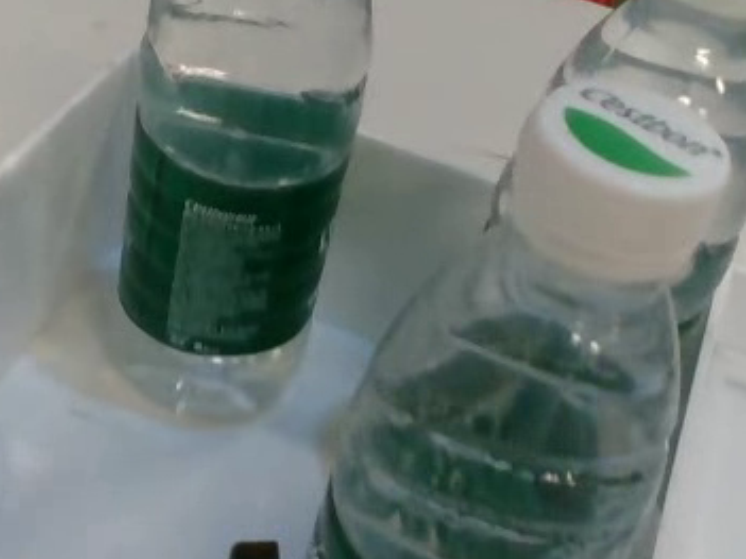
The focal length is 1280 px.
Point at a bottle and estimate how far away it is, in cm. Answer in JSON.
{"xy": [511, 413], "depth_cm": 21.8}
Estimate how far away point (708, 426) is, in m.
0.330
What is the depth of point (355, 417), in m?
0.249
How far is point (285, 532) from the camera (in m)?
0.375
